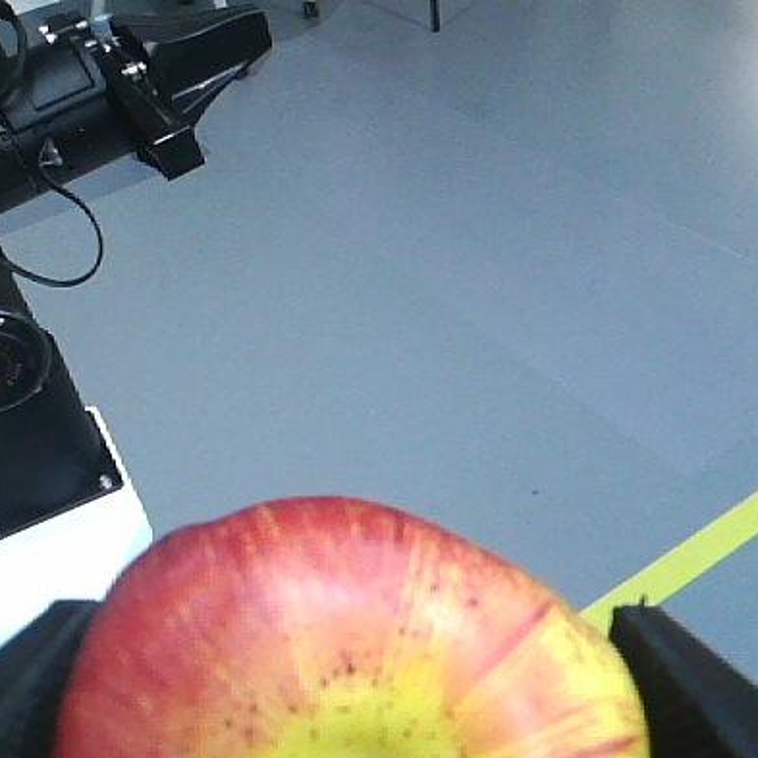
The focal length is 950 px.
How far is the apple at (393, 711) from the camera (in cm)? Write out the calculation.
Real span ≈ 6.1 cm
Endpoints: (60, 711), (641, 711)
Span in the image = 641 - 60 = 581 px
Distance from the camera = focal length × real span / span in the image = 950 × 6.1 / 581 = 10.0 cm
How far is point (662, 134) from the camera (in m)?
2.39
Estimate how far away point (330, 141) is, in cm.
252.8
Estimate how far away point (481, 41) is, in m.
2.89
